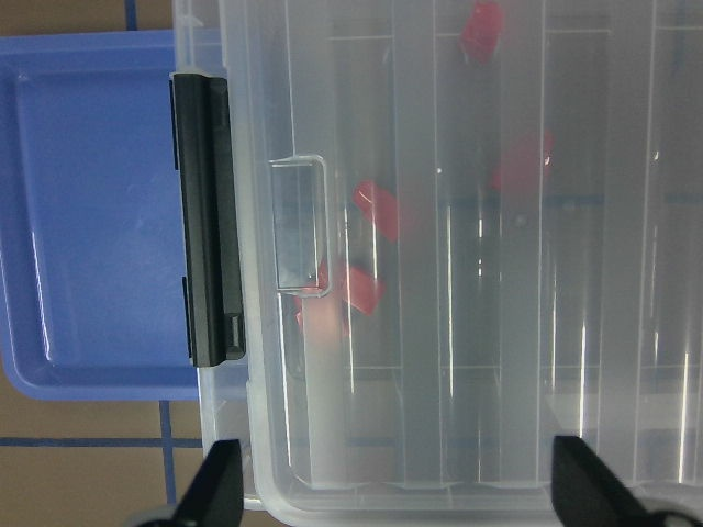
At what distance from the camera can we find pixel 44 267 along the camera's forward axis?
1.600 feet

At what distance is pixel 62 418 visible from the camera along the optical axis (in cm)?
51.4

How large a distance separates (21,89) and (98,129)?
0.078 metres

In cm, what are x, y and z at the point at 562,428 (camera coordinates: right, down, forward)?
(10.0, 7.8, 24.3)

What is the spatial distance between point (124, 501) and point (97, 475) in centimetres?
3.9

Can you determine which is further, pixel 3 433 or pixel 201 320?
pixel 3 433

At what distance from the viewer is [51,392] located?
19.18 inches

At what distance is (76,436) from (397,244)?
452 millimetres

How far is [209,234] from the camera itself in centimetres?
30.4

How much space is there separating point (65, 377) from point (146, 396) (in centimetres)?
8.6

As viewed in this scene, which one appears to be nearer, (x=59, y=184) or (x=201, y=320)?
(x=201, y=320)

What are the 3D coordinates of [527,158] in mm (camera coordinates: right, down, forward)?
(77, -48, 227)

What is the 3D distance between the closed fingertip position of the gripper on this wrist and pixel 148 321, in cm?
39.3

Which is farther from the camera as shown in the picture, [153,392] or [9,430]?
[9,430]

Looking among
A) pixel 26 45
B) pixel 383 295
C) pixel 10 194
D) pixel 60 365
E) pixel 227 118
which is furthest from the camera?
pixel 60 365

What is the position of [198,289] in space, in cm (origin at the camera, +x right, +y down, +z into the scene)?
(-9.4, 1.4, 30.7)

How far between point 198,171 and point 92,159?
0.757 ft

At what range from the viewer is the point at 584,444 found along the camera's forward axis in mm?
136

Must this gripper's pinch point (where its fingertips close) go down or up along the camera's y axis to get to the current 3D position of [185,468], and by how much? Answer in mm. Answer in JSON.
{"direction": "down", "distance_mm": 149}

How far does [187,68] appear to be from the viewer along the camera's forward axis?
29.4 cm

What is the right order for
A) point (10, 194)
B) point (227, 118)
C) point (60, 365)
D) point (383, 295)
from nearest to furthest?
point (383, 295)
point (227, 118)
point (10, 194)
point (60, 365)

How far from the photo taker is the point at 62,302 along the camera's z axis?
493mm

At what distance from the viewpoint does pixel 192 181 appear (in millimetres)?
298

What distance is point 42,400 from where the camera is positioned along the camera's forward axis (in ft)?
1.611

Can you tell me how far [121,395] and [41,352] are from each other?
94mm

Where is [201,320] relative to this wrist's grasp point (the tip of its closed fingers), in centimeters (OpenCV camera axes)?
(-10.5, -2.4, 14.9)

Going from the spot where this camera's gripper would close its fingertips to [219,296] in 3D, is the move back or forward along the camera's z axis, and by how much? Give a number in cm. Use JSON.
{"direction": "forward", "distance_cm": 15.3}
